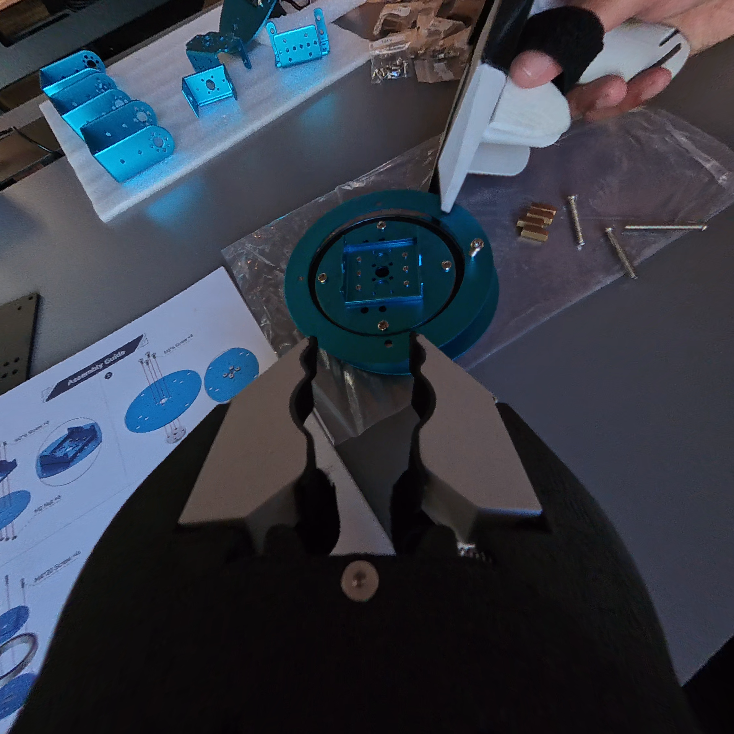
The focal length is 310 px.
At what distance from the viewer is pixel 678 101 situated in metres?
0.220

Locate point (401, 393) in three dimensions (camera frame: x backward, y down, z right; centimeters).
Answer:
(-16.9, 1.4, 1.9)

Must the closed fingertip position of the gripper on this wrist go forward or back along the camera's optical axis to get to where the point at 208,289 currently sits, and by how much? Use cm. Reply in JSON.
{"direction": "forward", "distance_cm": 7.0}

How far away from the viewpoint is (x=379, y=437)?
0.162m

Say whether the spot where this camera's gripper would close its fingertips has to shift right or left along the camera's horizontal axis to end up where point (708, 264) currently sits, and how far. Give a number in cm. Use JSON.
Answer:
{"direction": "right", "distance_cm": 18.9}

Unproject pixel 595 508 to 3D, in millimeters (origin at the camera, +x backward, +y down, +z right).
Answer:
(-65, 30, 48)

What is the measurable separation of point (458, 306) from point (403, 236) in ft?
0.195

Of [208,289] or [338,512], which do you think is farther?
[208,289]

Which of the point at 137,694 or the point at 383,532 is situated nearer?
the point at 137,694

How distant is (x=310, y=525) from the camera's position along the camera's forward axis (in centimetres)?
15.0

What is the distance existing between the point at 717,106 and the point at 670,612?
1.036 feet

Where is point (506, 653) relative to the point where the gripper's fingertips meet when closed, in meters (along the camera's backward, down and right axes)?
(0.110, 0.054, 0.019)

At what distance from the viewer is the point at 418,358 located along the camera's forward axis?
0.124 meters

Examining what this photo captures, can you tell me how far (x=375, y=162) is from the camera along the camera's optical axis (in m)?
0.247

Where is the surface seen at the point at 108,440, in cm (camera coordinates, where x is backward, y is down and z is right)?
(-18.5, 4.4, -15.5)

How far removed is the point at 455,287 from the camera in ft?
0.563

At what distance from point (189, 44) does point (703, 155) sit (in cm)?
46.1

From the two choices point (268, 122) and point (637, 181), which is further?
point (268, 122)

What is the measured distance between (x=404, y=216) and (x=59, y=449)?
0.836ft

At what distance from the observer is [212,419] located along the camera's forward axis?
86mm

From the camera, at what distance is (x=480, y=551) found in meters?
0.064

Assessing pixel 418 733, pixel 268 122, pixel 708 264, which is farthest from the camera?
pixel 268 122

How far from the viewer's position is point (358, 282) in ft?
0.586

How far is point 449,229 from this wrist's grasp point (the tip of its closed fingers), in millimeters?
86

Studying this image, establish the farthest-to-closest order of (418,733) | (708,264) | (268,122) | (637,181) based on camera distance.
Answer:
(268,122) > (637,181) > (708,264) > (418,733)

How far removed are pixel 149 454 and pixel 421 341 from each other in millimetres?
169

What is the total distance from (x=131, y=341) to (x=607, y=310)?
0.299m
